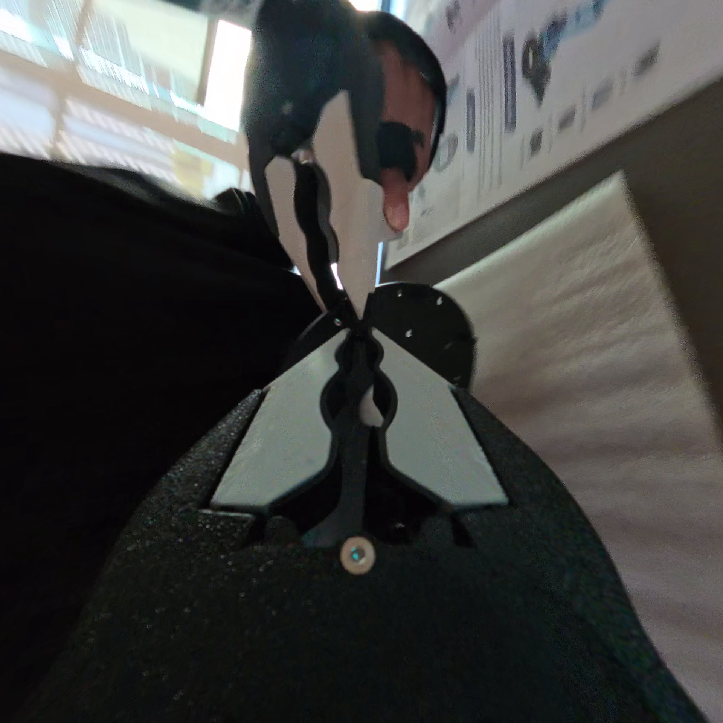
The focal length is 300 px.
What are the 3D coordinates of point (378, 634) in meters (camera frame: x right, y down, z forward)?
(0.002, 0.038, 0.043)

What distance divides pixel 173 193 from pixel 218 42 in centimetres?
220.6

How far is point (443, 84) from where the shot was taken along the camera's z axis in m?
0.195

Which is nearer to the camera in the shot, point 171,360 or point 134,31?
point 171,360

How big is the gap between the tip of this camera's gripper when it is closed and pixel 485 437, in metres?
0.088

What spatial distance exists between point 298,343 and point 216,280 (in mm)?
211

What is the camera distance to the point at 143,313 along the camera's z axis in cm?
25.2

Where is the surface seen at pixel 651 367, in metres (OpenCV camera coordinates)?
(0.146, 0.003, 0.153)

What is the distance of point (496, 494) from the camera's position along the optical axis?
65mm

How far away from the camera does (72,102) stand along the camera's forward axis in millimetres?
1463

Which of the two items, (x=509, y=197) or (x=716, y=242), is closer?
(x=716, y=242)

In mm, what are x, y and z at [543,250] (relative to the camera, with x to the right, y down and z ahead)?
(126, -76, 209)

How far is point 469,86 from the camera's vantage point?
29.9cm

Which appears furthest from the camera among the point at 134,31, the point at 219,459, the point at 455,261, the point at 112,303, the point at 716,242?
the point at 134,31

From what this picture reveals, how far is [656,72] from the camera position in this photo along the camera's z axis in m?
0.169

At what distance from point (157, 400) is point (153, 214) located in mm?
208

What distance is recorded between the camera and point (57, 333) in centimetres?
21.9

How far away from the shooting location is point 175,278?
0.955ft

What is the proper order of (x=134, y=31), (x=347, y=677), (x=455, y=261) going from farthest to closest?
1. (x=134, y=31)
2. (x=455, y=261)
3. (x=347, y=677)

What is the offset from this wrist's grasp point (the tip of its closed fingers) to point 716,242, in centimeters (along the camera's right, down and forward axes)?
(16.5, -4.0, -1.1)

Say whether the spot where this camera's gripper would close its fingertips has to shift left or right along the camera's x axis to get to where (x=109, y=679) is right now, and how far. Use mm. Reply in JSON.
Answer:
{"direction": "left", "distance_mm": 32}

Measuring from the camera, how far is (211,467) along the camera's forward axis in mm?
71

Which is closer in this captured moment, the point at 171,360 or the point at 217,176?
the point at 171,360

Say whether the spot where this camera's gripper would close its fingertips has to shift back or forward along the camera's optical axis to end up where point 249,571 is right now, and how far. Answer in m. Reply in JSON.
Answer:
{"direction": "back", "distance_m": 0.103}

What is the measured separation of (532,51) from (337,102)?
22.0 cm

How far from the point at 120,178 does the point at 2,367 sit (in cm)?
23.7

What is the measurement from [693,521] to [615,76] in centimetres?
25.2
